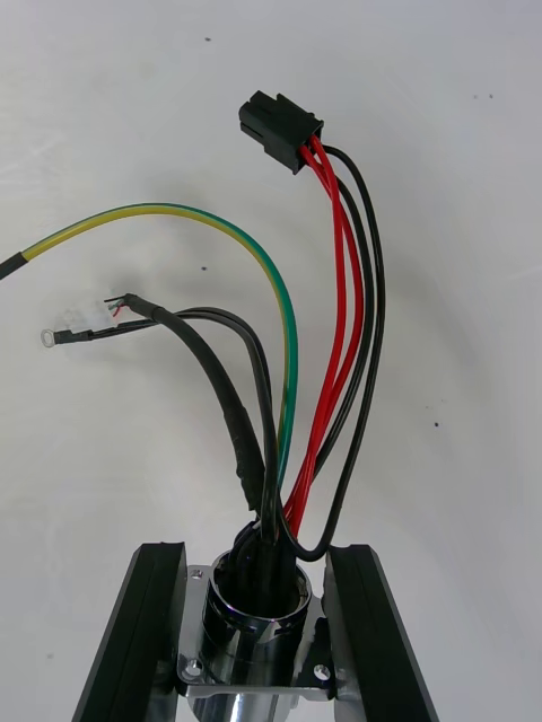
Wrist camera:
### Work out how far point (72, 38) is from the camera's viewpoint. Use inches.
Looks like 8.5 in.

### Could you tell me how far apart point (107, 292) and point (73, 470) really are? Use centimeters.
Approximately 8.2 cm.

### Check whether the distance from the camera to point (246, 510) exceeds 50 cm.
No.

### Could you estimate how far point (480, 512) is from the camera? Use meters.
Estimated at 0.181 m.

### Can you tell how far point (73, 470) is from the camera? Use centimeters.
Roughly 19.8 cm.

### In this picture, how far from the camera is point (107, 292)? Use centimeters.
About 20.3 cm from the camera.

